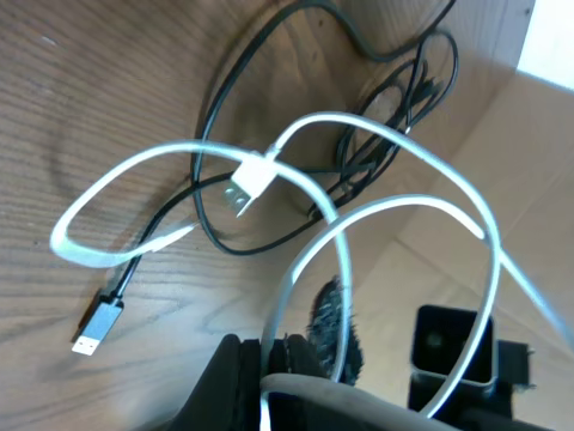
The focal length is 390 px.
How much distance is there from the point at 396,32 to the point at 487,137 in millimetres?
589

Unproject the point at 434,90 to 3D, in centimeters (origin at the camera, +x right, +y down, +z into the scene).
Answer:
(17.0, -14.5, 45.8)

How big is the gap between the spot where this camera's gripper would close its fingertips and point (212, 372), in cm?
2.7

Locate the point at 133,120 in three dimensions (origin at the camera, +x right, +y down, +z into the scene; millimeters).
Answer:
(-68, -42, 166)

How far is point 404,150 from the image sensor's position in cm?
51.7

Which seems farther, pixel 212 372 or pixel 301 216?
pixel 301 216

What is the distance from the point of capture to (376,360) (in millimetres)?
824

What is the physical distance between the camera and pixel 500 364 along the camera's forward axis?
20.7 centimetres

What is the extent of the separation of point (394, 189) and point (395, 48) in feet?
1.004

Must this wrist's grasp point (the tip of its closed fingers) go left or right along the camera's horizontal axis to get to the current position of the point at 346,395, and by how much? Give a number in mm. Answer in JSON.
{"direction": "right", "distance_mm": 16}

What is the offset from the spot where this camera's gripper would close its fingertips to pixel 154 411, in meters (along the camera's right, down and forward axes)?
(-0.129, 0.167, 0.294)

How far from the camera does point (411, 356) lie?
0.223 metres

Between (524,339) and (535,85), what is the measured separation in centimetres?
48.7

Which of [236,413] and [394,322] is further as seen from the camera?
[394,322]

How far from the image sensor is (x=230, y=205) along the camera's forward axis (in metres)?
0.269

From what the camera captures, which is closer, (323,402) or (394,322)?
(323,402)

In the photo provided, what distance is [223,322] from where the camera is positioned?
39.0cm

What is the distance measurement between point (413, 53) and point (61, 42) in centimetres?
31.3

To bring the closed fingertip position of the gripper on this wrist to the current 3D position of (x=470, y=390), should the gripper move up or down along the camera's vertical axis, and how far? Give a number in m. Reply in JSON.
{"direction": "down", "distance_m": 0.057}

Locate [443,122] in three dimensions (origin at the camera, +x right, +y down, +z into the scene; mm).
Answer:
(230, -137, 589)

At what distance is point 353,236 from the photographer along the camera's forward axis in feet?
1.892

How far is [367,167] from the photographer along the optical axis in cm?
40.5

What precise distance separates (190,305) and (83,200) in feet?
0.548

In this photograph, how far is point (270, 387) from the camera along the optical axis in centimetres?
7.0

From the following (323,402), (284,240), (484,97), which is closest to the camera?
(323,402)

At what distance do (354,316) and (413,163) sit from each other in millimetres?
399

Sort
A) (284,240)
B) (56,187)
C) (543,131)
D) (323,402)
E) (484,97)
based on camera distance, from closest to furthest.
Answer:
(323,402) < (56,187) < (284,240) < (484,97) < (543,131)
